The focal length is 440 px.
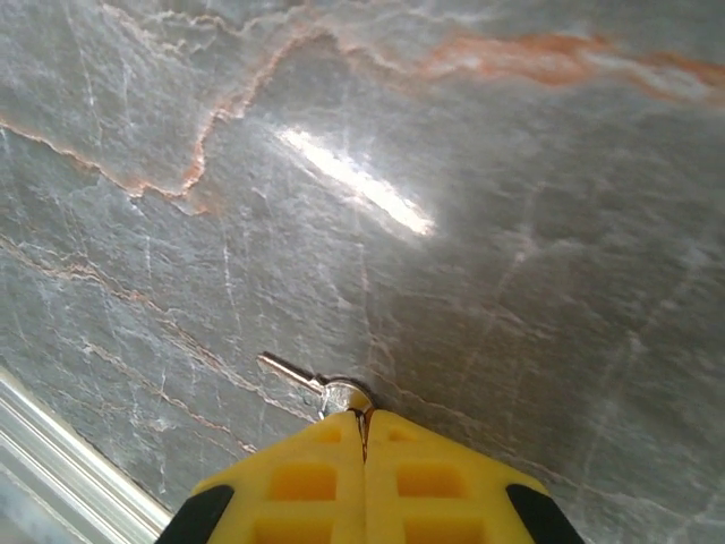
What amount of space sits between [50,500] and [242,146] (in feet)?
0.738

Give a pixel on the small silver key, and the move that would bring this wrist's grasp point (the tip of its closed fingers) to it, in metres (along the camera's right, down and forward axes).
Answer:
[297,371], offset (-0.016, -0.013, 0.004)

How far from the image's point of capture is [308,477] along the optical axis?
0.073 metres

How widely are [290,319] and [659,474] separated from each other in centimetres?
7.1

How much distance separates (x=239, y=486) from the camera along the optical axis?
6.4cm

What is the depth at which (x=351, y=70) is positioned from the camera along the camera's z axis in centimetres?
6.5

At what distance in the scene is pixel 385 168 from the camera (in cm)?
6.9

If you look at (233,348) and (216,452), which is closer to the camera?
(233,348)

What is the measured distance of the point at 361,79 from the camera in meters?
0.065

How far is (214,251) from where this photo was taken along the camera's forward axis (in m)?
0.093

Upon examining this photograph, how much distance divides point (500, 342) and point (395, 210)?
2.8cm

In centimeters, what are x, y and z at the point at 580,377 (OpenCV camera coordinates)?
(3.4, 1.8, 7.0)

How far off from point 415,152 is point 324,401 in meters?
0.058

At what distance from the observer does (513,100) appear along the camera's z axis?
0.058 metres

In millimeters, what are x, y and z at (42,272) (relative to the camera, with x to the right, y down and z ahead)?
(-93, 1, 126)

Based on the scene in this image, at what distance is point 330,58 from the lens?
0.066 m

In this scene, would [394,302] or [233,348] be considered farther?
[233,348]

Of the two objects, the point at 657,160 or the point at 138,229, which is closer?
the point at 657,160
